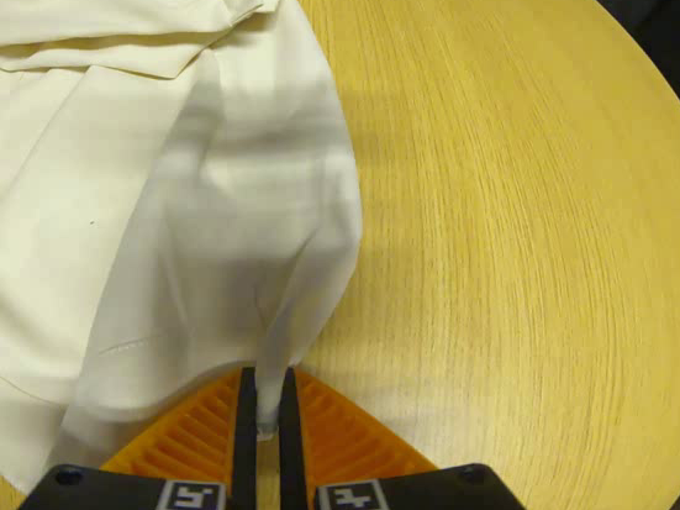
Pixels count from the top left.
Does the spot at <485, 338> sit beyond the 10 cm mark from the camera? Yes or no?
yes

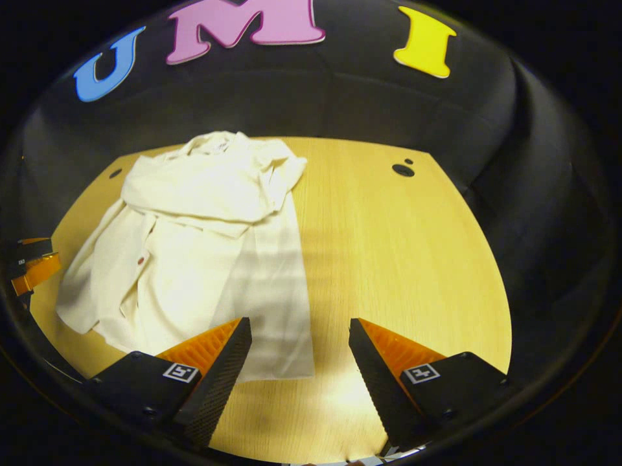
Does the spot at <370, 211> sit beyond the 50 cm mark from the camera? Yes or no?
no

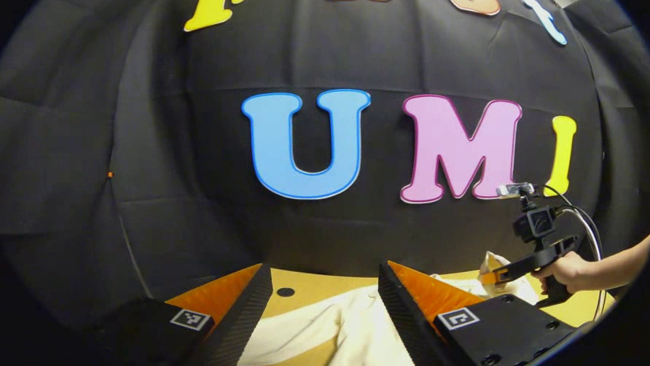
Does the spot at <219, 53> sit beyond the 20 cm mark from the camera? Yes or no?
yes

